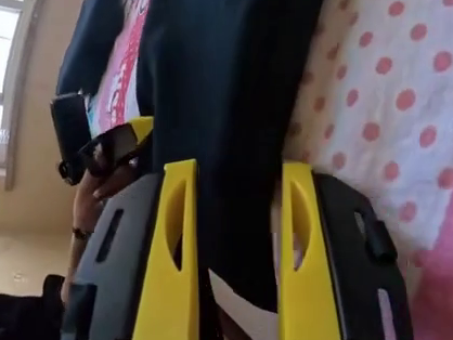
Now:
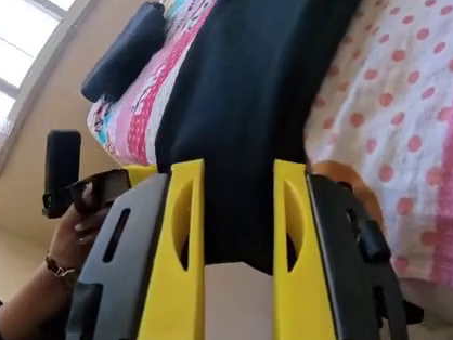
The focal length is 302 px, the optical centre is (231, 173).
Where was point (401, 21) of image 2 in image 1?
[374, 64]
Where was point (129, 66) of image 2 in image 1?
[97, 51]
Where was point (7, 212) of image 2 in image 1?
[31, 214]
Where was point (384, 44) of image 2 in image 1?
[349, 110]
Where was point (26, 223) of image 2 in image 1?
[51, 218]
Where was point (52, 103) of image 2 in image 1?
[37, 99]
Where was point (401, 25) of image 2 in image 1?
[374, 74]
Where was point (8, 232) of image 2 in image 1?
[37, 231]
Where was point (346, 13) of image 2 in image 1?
[297, 38]
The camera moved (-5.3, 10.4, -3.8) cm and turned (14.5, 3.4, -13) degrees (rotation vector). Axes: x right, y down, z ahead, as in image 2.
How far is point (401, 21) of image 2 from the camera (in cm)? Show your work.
In image 1: (374, 64)
Lens distortion: too large to triangulate
Estimated depth ≈ 17.6 cm
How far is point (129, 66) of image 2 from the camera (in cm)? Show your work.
In image 1: (97, 51)
Lens distortion: too large to triangulate
Estimated depth ≈ 76.9 cm
